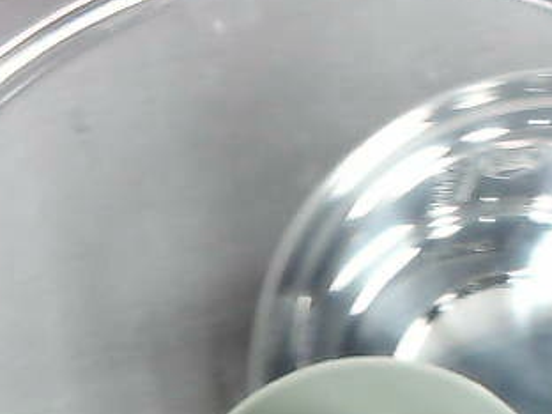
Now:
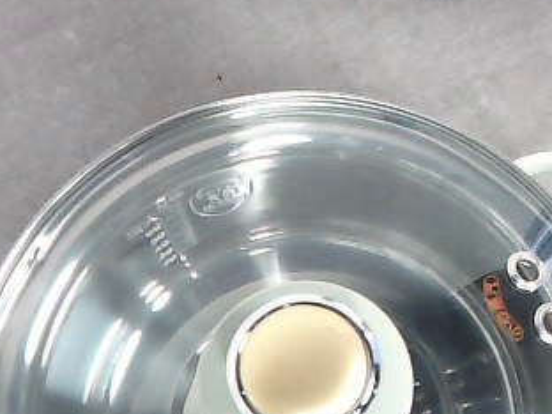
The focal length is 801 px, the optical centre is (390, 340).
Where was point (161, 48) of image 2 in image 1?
[438, 7]
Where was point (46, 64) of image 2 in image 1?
out of view
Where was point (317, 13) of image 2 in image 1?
out of view
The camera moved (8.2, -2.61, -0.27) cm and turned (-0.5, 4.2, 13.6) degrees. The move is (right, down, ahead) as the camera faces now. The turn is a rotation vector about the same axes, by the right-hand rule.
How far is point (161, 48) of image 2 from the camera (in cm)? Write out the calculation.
Same point in image 1: (438, 7)
Lens distortion: small
Without the rotation = (438, 7) rotated by (0.5, -4.2, -13.6) degrees = (299, 3)
Disparity in x = 299 − 161 = 138 px
Pixels from centre = 299 − 390 = -91 px
Depth = (focal length × move right − pixels from centre × move ahead) / disparity = (801 × 8.2 − (-91) × (-0.27)) / 138 = (6568.2 − 24.57) / 138 = 6543.63 / 138 = 47.4 cm
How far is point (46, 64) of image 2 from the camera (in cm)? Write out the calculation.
Same point in image 1: out of view, so can't triangulate
Depth ≈ 47.3 cm
